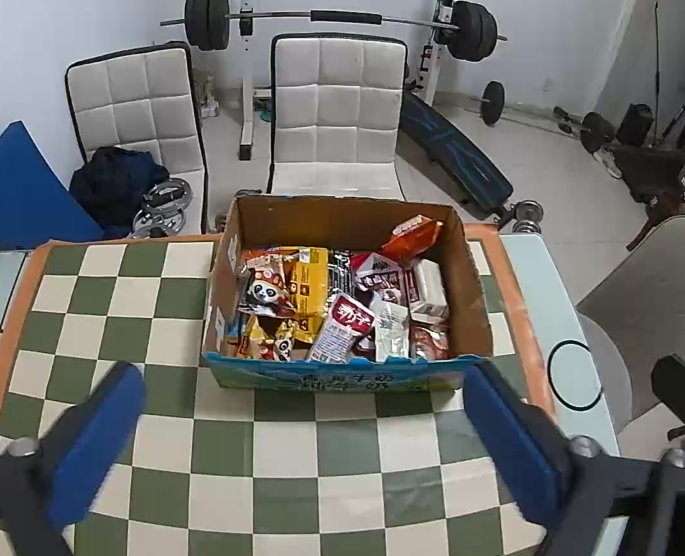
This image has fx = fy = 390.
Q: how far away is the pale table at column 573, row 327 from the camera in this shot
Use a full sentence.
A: From where the picture was taken, the pale table at column 573, row 327 is about 622 millimeters away.
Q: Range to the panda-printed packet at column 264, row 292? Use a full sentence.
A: The camera sees the panda-printed packet at column 264, row 292 at a depth of 521 millimeters.
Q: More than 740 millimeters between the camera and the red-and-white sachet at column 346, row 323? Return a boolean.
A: False
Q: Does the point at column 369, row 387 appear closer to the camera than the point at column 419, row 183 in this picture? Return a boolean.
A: True
